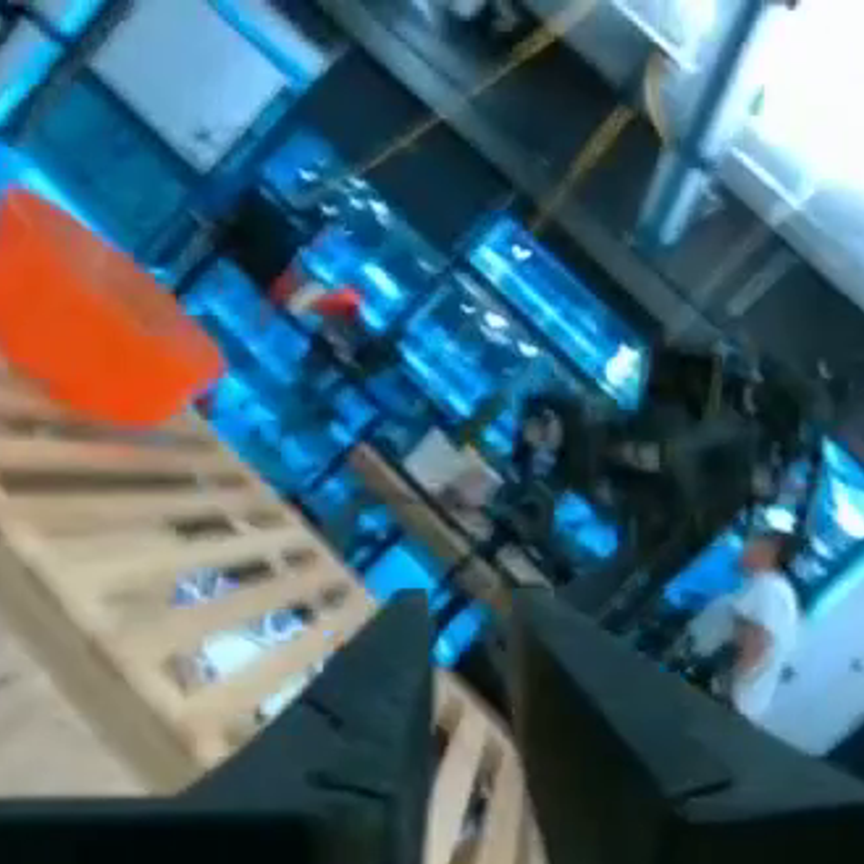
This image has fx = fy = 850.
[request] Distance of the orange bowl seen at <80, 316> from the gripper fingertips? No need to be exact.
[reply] 0.27 m
